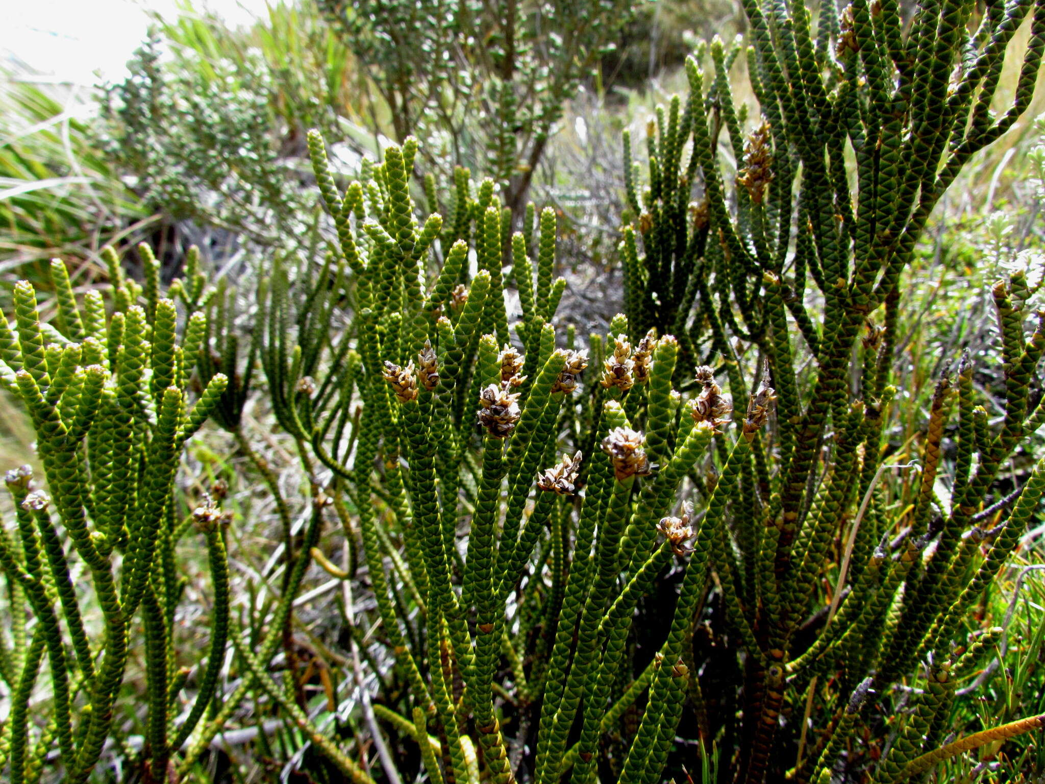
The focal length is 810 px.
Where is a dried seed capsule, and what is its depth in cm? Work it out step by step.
Pixel: (756, 164)
Endpoints: (754, 203), (762, 120)
Size in pixels = √((762 - 754)² + (203 - 120)²) = 83 px
Real size ≈ 1.5 cm
Distance = focal length × real size / size in pixels = 810 × 1.5 / 83 = 14.6 cm
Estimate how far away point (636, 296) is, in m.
0.178
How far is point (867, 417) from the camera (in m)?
0.138
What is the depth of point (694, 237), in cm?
17.4
